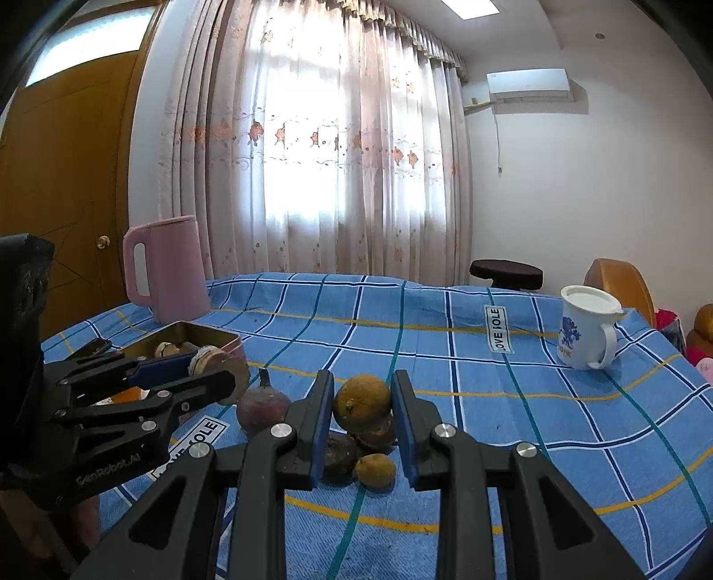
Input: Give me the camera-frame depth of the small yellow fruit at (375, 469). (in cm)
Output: 16.7
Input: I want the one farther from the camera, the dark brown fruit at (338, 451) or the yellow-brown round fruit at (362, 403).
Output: dark brown fruit
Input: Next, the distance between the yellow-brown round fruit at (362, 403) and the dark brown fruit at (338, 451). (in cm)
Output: 10.1
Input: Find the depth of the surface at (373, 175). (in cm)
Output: 150.3
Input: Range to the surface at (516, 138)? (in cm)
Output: 183.3
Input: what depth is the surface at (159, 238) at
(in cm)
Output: 42.4
